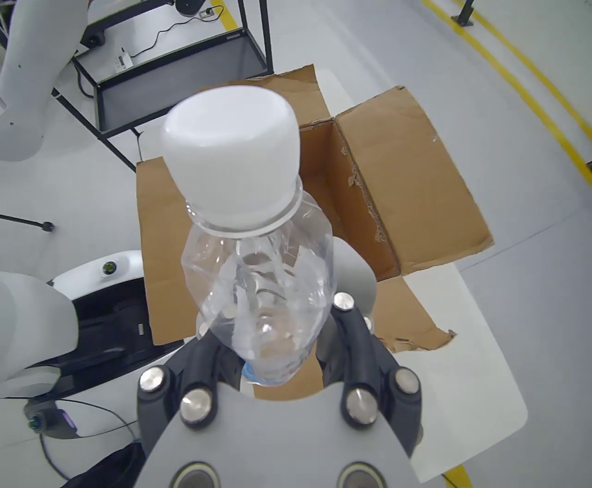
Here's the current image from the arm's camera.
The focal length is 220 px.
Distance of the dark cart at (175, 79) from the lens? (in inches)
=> 39.9in, roughly.
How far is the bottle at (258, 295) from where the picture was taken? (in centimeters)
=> It's about 7.6cm away.
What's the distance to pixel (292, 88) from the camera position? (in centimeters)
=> Looks like 41.1cm.
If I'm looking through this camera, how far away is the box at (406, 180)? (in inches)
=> 12.3in or so.
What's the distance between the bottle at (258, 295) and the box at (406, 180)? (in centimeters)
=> About 31.9cm apart.
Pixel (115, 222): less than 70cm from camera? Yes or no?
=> No
